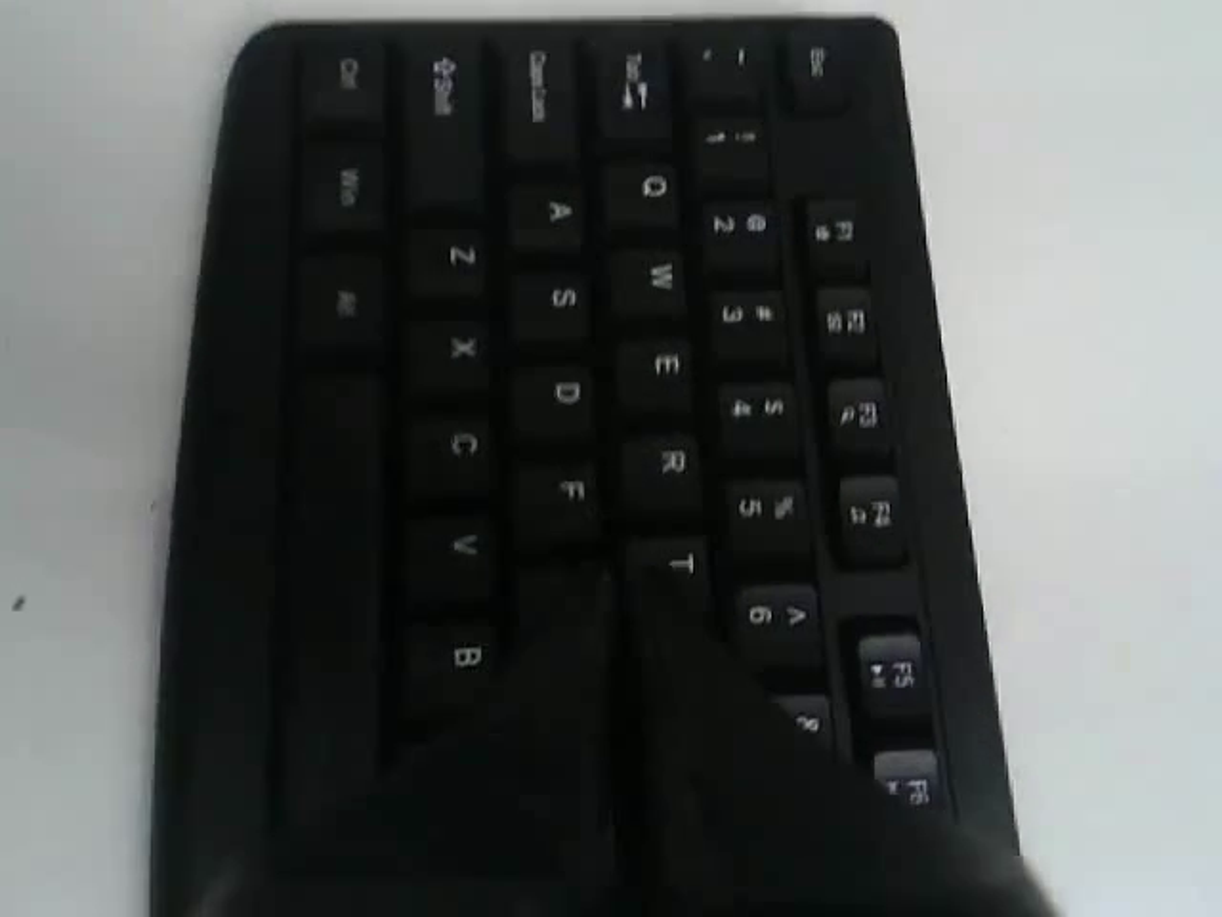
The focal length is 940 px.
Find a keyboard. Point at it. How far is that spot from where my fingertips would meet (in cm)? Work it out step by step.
Where the fingertips would meet: at (622, 684), depth ≈ 12.0 cm
Keyboard: at (566, 295), depth ≈ 17.8 cm
Ahead = object depth − fingertip depth = 17.8 − 12.0 = 5.8 cm
Right of the fingertips ≈ -1.0 cm
Down from the fingertips ≈ -5.7 cm
Straight-line distance = √(ahead² + right² + down²) = √(5.8² + (-1.0)² + (-5.7)²) = 8.2 cm
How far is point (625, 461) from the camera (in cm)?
17.0
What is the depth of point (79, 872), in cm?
16.5
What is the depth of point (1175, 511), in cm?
20.0
